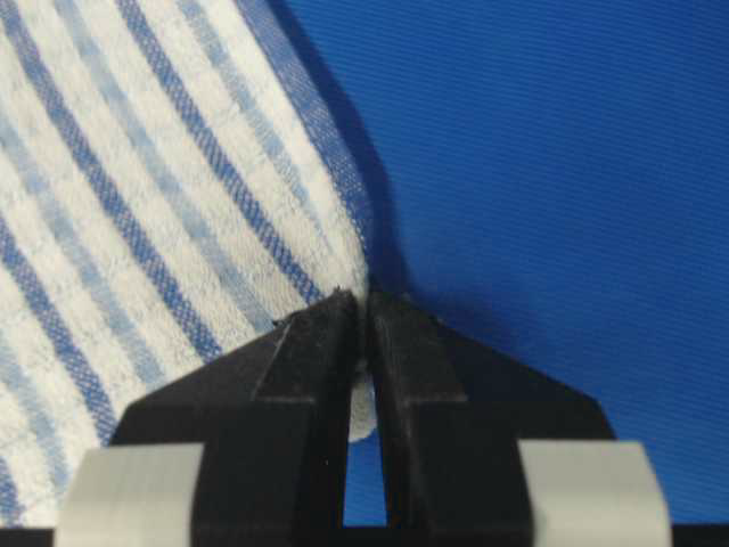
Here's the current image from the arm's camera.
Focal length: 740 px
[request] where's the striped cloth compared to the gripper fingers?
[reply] the edge of the striped cloth is between the tips of the gripper's fingers.
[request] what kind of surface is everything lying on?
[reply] a plain blue fabric surface
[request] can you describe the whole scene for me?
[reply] a white cloth with dark and light blue stripes covers the left side of the view, lying on a plain blue surface. two black gripper fingers with pale patches reach in from the bottom and meet at the cloth's edge.
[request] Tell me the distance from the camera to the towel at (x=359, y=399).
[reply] roughly 5.9 inches
